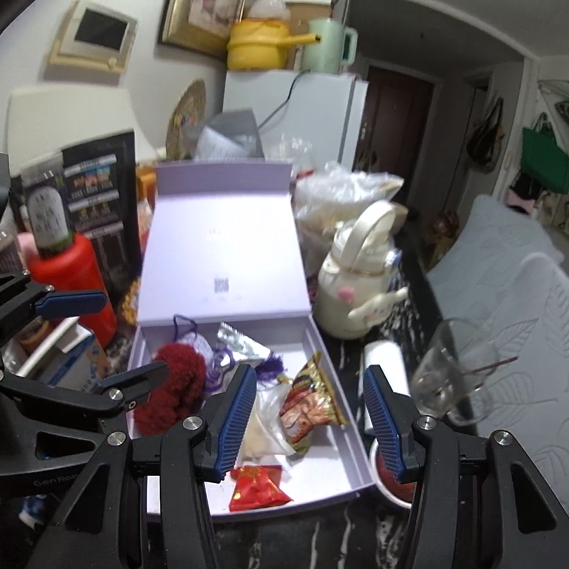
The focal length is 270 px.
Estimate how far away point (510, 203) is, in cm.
120.7
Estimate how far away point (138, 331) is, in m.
0.248
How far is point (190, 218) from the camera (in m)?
0.329
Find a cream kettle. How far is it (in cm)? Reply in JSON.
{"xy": [354, 280], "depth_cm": 29.3}
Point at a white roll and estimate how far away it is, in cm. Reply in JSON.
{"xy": [387, 354], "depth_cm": 30.7}
